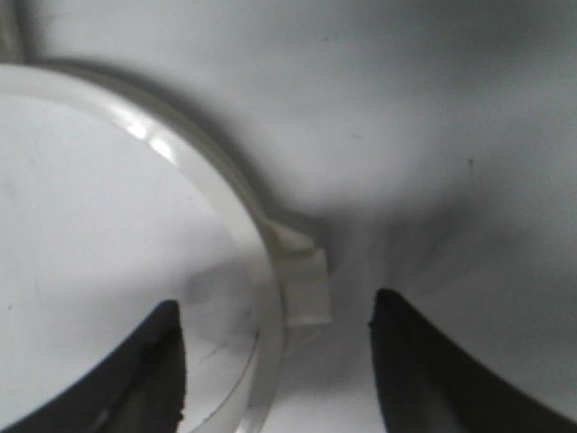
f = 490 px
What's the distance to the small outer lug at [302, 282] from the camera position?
4.8 inches
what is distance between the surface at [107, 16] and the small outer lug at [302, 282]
3.2 inches
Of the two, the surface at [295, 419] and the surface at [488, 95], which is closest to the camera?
the surface at [488, 95]
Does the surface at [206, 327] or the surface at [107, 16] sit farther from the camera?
the surface at [206, 327]
